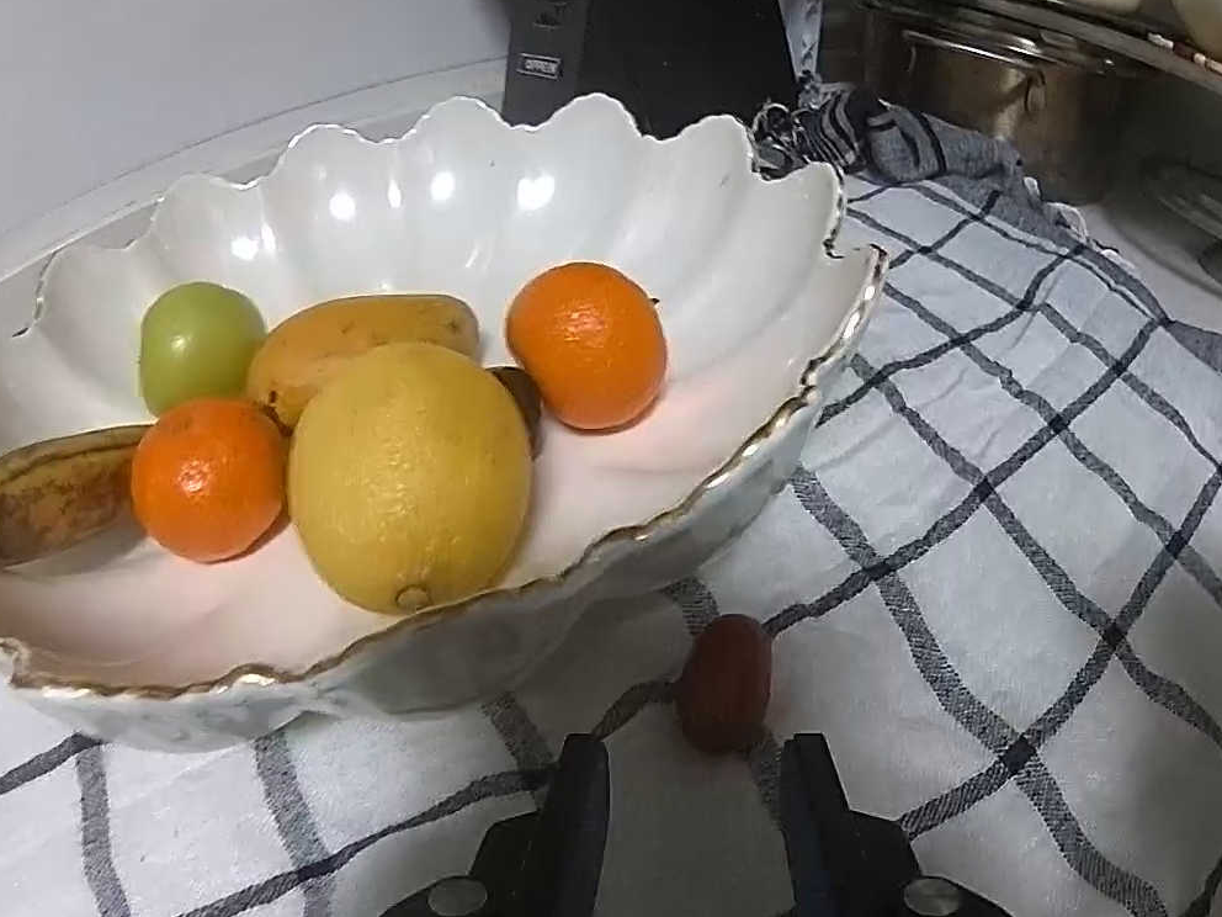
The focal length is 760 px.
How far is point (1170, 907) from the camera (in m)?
0.128
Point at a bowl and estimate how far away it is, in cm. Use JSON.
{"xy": [408, 677], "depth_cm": 10.1}
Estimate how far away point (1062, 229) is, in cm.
35.7
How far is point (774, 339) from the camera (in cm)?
19.9
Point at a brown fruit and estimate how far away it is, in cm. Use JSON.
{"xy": [724, 683], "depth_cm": 15.1}
